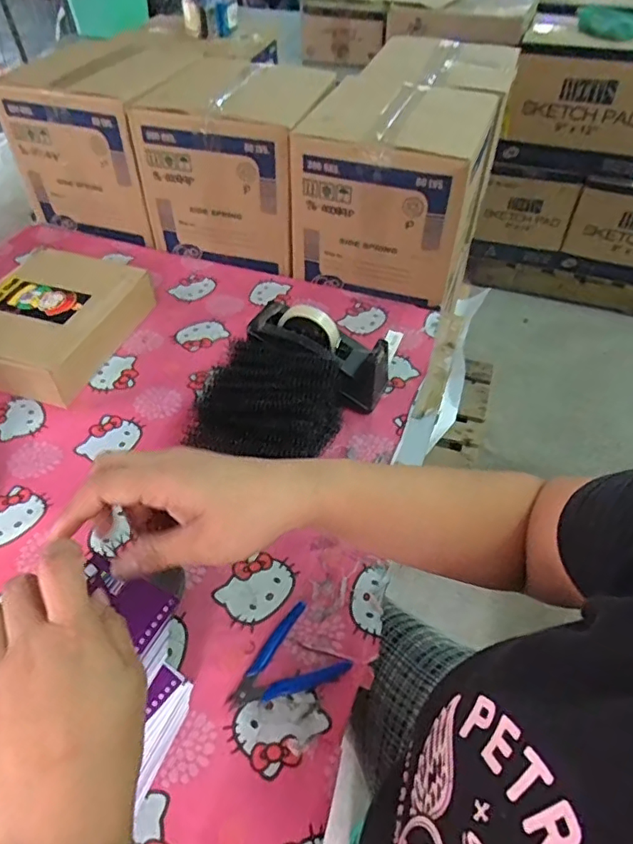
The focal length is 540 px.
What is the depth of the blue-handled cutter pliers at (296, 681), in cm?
54.6
